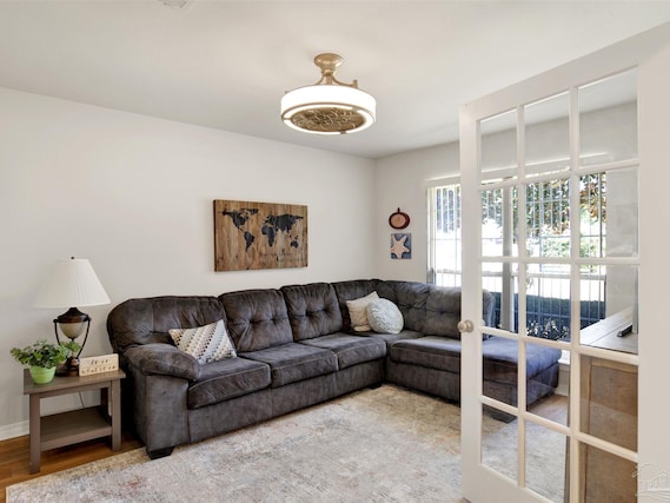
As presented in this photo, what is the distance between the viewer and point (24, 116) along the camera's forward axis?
9.24 ft

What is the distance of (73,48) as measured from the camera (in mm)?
2214

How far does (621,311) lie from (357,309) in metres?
2.94

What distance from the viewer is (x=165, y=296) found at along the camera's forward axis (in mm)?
3448

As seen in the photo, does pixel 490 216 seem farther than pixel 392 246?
No

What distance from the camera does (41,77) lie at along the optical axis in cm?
257

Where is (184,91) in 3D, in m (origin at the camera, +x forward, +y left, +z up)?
(2.85, 1.07, 1.13)

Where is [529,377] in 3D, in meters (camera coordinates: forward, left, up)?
(1.84, -0.86, -0.56)

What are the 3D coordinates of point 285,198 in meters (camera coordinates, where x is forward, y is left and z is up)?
(4.37, 0.54, 0.57)

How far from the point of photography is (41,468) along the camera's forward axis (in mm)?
2411

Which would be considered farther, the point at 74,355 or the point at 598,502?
the point at 74,355

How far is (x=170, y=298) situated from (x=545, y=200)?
2.86 meters

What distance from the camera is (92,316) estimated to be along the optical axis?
3100 mm

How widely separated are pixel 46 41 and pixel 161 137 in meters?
1.34

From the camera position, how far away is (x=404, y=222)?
4.94 m

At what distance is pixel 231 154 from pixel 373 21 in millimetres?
2280

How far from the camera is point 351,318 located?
436 centimetres

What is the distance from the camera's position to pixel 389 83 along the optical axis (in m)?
2.77

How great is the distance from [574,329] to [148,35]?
2.45m

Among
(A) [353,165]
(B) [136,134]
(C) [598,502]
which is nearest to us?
(C) [598,502]

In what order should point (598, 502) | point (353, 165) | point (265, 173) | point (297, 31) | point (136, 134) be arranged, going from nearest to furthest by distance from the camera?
point (598, 502) < point (297, 31) < point (136, 134) < point (265, 173) < point (353, 165)

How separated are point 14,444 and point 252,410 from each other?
1.60 metres

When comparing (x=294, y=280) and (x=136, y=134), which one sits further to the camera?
(x=294, y=280)
